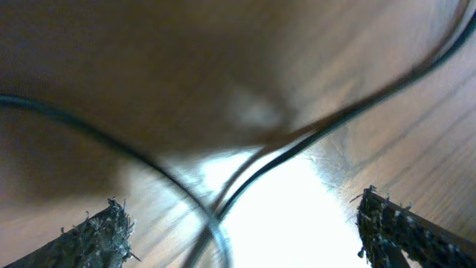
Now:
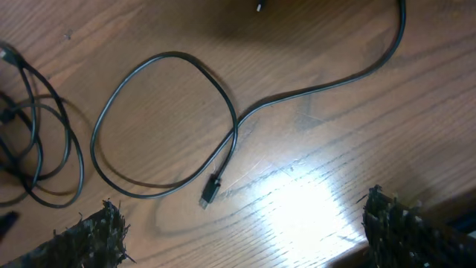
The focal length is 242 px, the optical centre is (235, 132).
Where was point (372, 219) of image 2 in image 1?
on the gripper
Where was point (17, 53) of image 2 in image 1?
out of view
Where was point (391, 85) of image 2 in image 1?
[468, 75]
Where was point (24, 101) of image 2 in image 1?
out of view
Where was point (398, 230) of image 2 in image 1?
on the gripper
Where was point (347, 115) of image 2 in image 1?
[406, 139]
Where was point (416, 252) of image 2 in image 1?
on the gripper
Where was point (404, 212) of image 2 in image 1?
on the gripper
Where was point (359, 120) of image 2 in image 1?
[422, 143]
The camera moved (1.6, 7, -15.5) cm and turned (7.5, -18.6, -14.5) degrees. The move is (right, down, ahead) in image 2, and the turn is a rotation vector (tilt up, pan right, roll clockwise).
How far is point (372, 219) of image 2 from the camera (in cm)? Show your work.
Match in image 1: it moves with the camera, so can't triangulate
Estimated depth ≈ 8.9 cm
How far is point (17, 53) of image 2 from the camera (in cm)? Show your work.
Match in image 1: out of view, so can't triangulate
Estimated depth ≈ 30.8 cm
